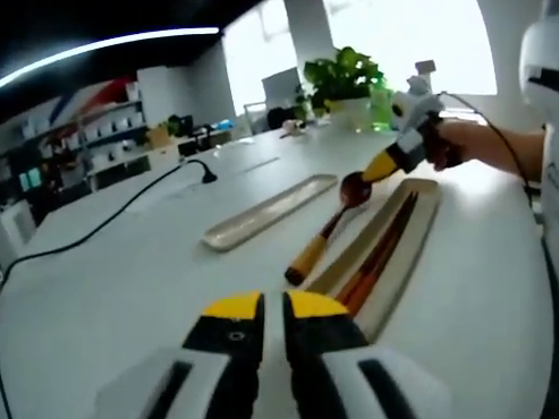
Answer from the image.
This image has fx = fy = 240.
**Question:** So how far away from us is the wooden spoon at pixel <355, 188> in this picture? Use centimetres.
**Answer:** 28.4

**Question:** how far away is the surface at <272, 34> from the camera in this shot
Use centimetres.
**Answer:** 283.3

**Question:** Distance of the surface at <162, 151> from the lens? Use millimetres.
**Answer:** 2599

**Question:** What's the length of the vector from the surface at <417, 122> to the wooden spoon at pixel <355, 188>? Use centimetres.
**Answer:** 13.9

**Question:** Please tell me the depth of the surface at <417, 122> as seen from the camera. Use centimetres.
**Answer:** 27.8

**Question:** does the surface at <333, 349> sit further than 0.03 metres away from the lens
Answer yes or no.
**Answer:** Yes

